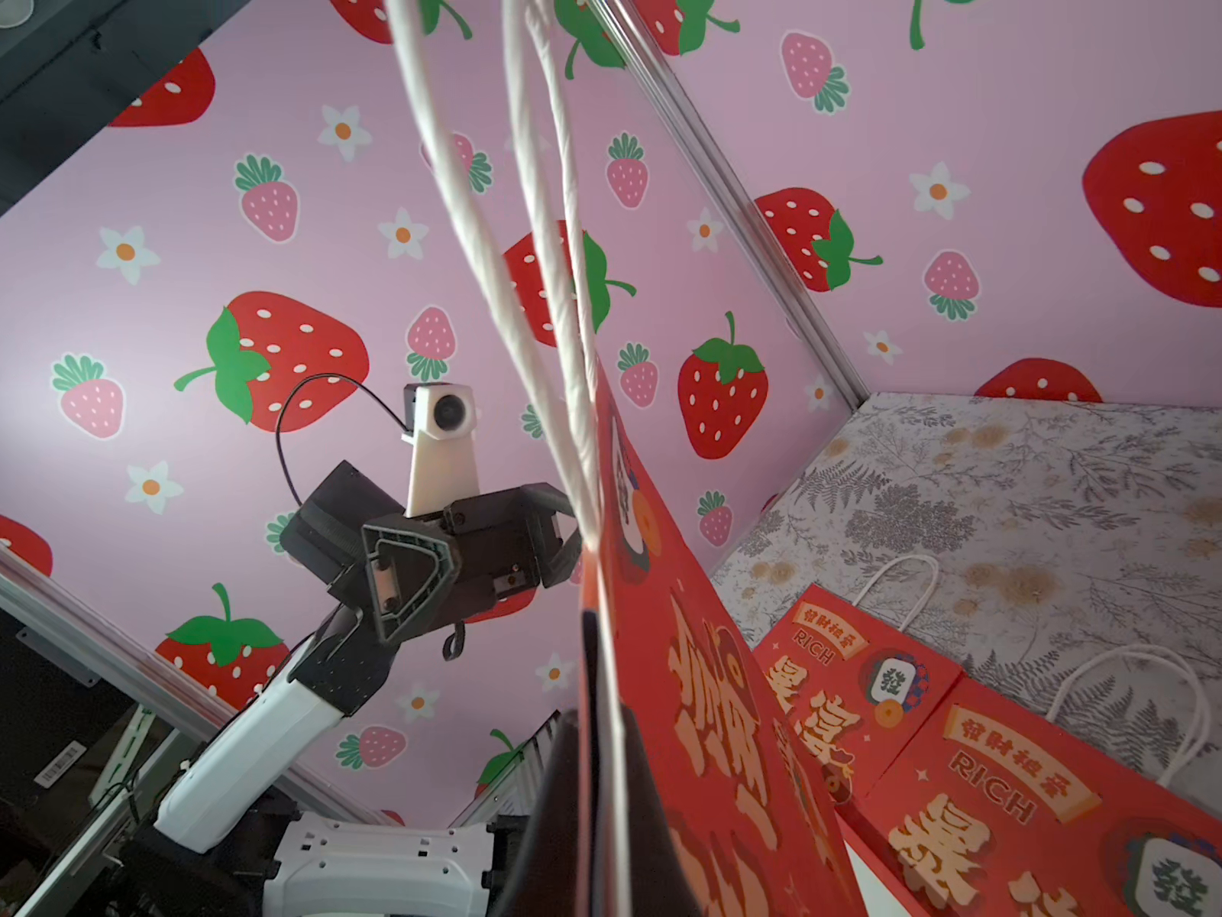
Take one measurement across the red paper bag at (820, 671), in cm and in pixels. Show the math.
Actual span ≈ 19.1 cm
Opposite edges: (770, 630), (907, 743)
Span in the image = √((907 - 770)² + (743 - 630)²) = 178 px
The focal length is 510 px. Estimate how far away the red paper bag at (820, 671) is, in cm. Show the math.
Distance = focal length · actual span / span in the image = 510 · 19.1 / 178 = 54.7 cm
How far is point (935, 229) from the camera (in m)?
0.60
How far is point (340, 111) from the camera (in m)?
0.65
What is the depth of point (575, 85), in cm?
72.6
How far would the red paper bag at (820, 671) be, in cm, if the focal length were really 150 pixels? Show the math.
Distance = focal length · actual span / span in the image = 150 · 19.1 / 178 = 16.1 cm
